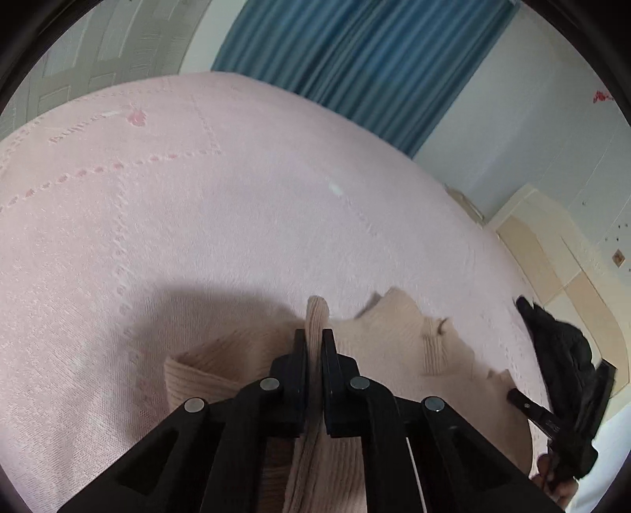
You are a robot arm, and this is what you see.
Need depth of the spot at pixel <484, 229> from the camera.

around 121.4 centimetres

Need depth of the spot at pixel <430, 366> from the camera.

around 21.1 centimetres

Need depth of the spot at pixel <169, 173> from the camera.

around 22.7 centimetres

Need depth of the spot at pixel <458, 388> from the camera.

around 21.3 centimetres

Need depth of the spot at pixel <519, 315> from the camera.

around 58.0 centimetres

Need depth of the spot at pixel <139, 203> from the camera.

around 18.2 centimetres

